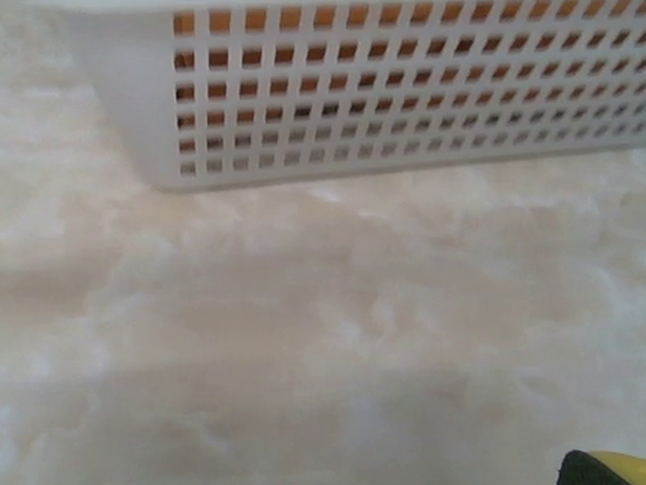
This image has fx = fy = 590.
The surface at (243, 405) has a depth from the camera of 0.18 meters.
Between the surface at (303, 32) and the surface at (631, 257), the more distant from the lens is the surface at (631, 257).
The surface at (303, 32) lies at a distance from the surface at (278, 318) of about 0.10 meters.
The camera sees the surface at (264, 433) at a depth of 0.18 meters.
The distance from the camera to the surface at (481, 212) is 0.26 meters.
